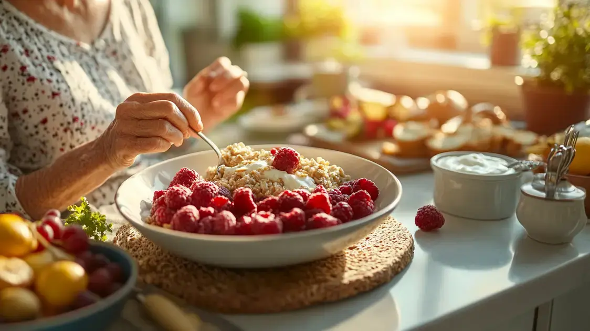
The 3D distance between the round wicker trivet at [274, 281] and the white ceramic jar at [475, 184] comes to 0.29 m.
The 3D distance between the yellow fruit in bowl at [61, 283] and the pile of raspberries at [253, 214] comes to 0.18 m.
The 3D distance between the white ceramic bowl at [256, 244] and point [43, 23] comes to 0.53 m.
The 3D distance between point [141, 125] and point [350, 168] comes to 0.24 m.
